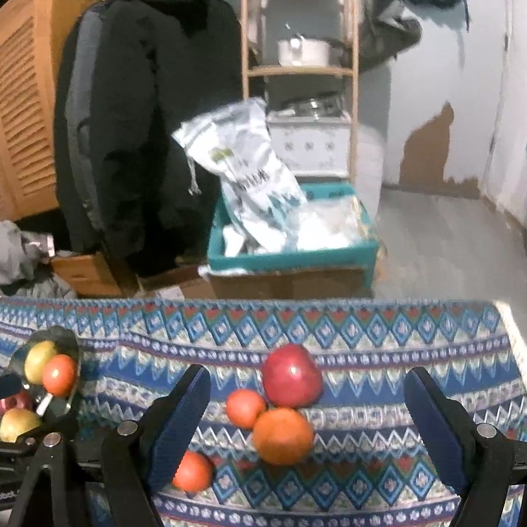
If a divider is placed between the bright orange near 195,470 and the red apple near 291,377, on which side of it in the image does the red apple end up, right or left? -> Right
If a tool sweeps the bright orange near 195,470 leftward in the camera image, does the bright orange near 195,470 get closer to the red apple? -> No
